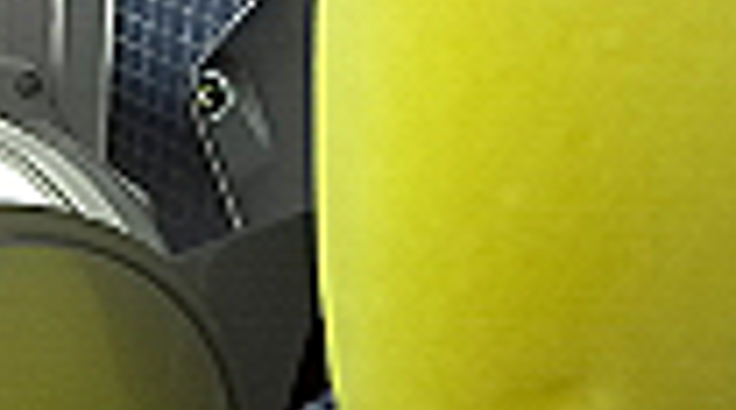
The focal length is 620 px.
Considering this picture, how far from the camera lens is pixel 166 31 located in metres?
1.12

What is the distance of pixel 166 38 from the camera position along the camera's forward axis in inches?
44.26

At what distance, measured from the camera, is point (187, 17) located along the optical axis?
3.544 ft

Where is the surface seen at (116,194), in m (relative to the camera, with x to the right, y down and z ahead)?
(-0.309, -0.013, 0.766)

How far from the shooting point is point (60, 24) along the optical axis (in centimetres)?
110.0

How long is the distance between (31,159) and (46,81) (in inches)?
16.84

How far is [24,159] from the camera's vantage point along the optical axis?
0.77 m

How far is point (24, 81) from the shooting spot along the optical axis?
1.06 m

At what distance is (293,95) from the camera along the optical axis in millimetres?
632

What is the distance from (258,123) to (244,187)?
7.9 cm

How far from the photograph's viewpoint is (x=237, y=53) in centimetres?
66.4

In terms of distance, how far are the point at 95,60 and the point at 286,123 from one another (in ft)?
2.35

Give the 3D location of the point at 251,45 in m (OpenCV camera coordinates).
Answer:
(-0.122, -0.166, 0.652)

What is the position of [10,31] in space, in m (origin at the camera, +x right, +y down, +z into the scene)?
(-0.593, -0.288, 1.040)

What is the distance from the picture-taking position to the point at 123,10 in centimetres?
116.3
